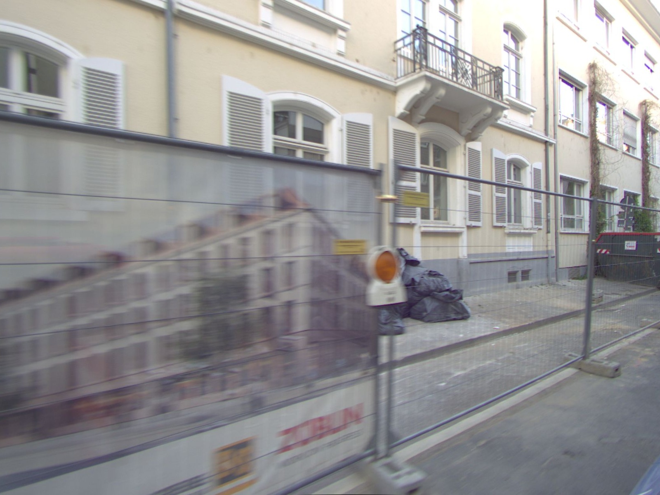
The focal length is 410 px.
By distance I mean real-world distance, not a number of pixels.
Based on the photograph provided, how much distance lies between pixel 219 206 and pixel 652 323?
7289 millimetres

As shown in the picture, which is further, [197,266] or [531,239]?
[531,239]

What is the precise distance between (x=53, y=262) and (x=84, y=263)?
0.33ft

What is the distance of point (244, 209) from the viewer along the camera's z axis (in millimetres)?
2071

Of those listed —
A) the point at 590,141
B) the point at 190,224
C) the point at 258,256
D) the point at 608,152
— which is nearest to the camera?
the point at 190,224

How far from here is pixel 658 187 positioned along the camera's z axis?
73.3 feet

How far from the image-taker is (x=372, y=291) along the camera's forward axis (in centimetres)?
764

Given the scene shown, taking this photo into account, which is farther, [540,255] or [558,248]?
[558,248]

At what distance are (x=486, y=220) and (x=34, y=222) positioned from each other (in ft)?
37.0

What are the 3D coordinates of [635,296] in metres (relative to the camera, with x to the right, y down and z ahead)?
(8.92, 1.37, 11.51)

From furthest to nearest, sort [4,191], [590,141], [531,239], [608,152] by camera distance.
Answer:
[608,152]
[590,141]
[531,239]
[4,191]

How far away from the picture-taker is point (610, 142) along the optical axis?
58.7 feet

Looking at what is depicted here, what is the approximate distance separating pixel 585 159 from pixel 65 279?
18.8m

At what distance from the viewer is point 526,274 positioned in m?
12.9

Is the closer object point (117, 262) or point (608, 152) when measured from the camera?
point (117, 262)

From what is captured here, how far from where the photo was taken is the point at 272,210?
2.17m

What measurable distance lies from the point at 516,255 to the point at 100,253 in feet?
41.0

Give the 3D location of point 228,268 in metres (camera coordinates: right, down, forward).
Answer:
(-0.48, 0.10, 2.00)

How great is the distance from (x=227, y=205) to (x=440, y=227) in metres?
8.55

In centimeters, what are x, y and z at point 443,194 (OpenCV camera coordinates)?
(310, -140, 1101)

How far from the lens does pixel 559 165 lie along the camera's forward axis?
1447 centimetres

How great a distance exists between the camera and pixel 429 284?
308 inches

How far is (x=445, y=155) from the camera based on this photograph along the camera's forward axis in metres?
11.0
